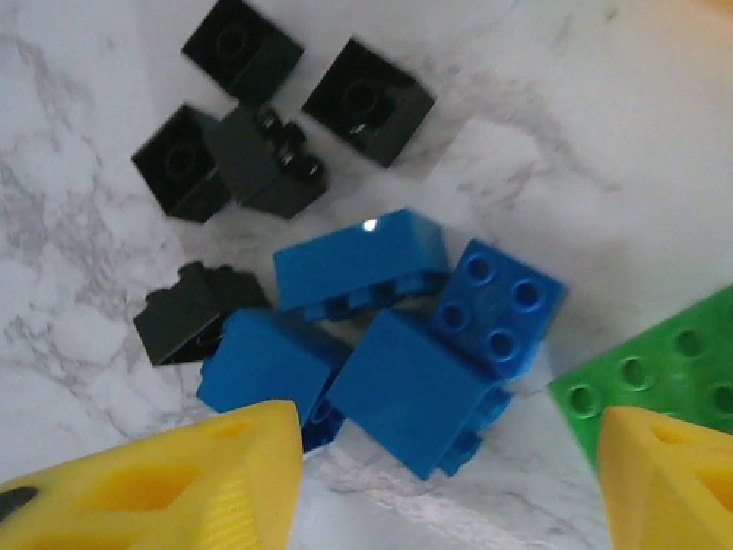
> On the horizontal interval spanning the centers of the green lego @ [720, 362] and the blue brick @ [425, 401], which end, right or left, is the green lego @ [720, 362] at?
right
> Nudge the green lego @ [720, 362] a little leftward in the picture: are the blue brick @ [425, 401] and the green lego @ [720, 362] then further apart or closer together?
closer together
